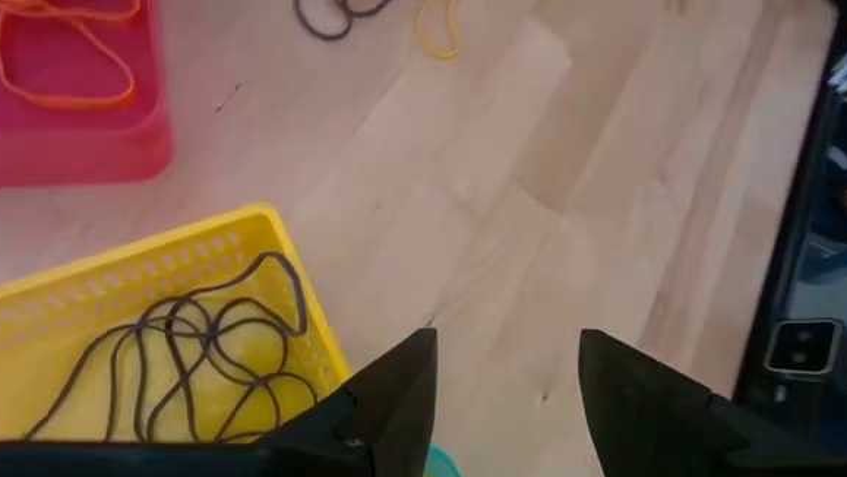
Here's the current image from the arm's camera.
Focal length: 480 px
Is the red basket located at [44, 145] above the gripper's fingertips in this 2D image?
Yes.

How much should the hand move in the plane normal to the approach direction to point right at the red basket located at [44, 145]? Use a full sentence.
In the tool frame, pointing the fingers straight at the red basket located at [44, 145] calls for a shift of 17.3 centimeters left and 3.7 centimeters up.

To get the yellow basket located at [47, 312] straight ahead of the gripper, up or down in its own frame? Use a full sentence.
For pointing at the yellow basket located at [47, 312], the required vertical shift in the gripper's own frame is down.

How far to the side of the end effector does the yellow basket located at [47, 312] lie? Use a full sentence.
The left/right displacement of the yellow basket located at [47, 312] relative to the tool tip is 17.2 centimeters left.

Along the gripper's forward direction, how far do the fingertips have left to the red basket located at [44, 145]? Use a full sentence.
In the pointing direction, the distance still to close between the jaws and the red basket located at [44, 145] is 9.6 centimeters.

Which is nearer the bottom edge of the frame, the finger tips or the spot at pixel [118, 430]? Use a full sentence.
The spot at pixel [118, 430] is nearer the bottom of the frame than the finger tips.

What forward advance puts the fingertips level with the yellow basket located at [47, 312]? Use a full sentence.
In the gripper's forward direction, the gap from the tips to the yellow basket located at [47, 312] measures 7.4 centimeters.

